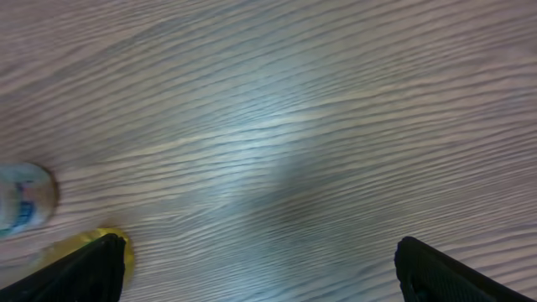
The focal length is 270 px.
Query: Estimate how much forward motion is left before the fingertips draw level with the bottle at (27,184).
Result: Still 5.2 inches.
Query: How far must I translate sideways so my jaws align with the bottle at (27,184)?
Result: Maybe 8.4 inches left.
